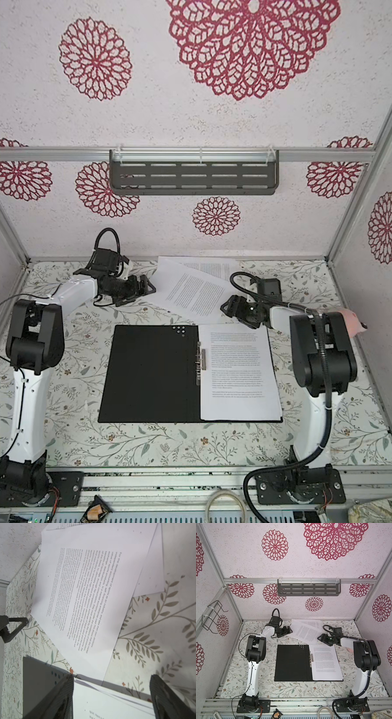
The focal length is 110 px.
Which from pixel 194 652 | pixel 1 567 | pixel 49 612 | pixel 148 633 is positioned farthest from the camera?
pixel 1 567

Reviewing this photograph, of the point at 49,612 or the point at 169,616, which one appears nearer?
the point at 169,616

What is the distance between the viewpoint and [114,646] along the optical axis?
0.439ft

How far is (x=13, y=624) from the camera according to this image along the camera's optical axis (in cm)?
50.6

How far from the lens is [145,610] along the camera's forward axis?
0.107 m

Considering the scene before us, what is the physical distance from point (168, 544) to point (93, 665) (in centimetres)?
15.9

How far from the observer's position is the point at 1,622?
0.241 m

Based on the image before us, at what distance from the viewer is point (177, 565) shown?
88 mm

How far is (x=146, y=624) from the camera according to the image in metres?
0.106

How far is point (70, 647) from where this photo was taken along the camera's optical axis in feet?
0.666

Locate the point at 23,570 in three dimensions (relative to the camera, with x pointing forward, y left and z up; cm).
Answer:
(43.1, 26.3, 17.0)

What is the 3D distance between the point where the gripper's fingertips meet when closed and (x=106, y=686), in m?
0.055

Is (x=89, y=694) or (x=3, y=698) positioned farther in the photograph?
(x=3, y=698)

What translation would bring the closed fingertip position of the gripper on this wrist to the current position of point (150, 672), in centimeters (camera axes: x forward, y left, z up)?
(0.8, -4.0, 0.1)

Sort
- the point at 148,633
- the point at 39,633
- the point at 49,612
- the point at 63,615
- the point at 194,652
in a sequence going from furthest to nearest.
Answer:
the point at 39,633
the point at 49,612
the point at 63,615
the point at 148,633
the point at 194,652

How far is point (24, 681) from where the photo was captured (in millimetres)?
364

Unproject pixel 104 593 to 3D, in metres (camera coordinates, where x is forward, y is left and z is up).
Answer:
(0.148, -0.010, 0.035)

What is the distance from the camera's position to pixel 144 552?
10.9 cm

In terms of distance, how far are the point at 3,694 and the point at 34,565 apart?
1.941ft

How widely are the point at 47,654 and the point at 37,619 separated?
10.0cm

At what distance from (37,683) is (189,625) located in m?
0.333

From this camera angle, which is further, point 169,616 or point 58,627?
point 58,627

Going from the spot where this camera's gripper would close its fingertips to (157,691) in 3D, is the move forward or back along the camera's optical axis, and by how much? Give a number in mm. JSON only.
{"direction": "back", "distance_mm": 19}

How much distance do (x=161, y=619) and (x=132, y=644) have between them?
40 mm

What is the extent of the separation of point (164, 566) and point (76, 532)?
0.178m

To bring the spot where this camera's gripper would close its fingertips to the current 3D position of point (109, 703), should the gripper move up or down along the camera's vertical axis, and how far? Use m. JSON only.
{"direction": "down", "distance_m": 0.045}

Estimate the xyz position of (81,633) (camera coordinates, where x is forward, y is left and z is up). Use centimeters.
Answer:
(18.0, 2.4, -1.8)
